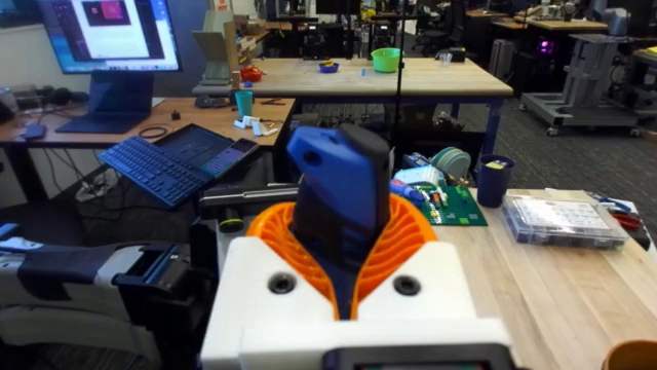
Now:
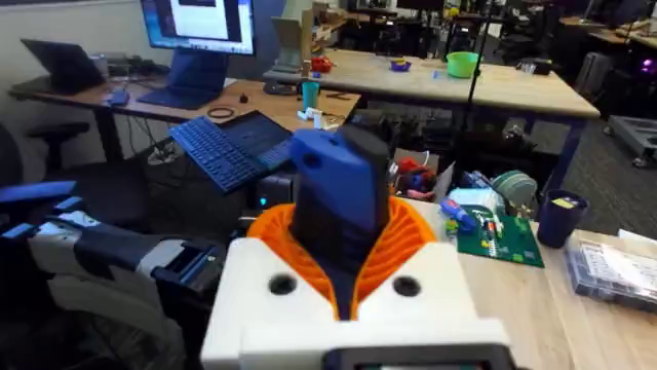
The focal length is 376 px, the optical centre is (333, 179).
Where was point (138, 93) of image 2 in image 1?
[55, 123]
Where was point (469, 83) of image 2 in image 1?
[396, 76]
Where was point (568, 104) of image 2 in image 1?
[485, 85]
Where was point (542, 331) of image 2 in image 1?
[495, 279]
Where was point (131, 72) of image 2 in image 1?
[44, 103]
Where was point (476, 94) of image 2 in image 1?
[404, 85]
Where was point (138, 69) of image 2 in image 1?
[51, 99]
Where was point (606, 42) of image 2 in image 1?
[508, 29]
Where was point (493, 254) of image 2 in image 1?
[442, 221]
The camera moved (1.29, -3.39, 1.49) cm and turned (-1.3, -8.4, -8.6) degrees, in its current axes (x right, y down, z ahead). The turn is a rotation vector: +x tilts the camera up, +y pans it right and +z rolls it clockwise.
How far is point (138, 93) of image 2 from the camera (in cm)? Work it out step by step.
In image 1: (55, 123)
Lens distortion: small
Corrected for the turn = (55, 123) rotated by (1.3, 8.4, 8.6) degrees = (142, 86)
Shift in y = 86 − 93 = -7 px, too small to triangulate
Depth ≈ 179.5 cm
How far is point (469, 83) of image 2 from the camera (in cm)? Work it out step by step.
In image 1: (396, 76)
Lens distortion: small
Corrected for the turn = (396, 76) rotated by (1.3, 8.4, 8.6) degrees = (471, 78)
Shift in y = 78 − 83 = -5 px, too small to triangulate
Depth ≈ 232.6 cm
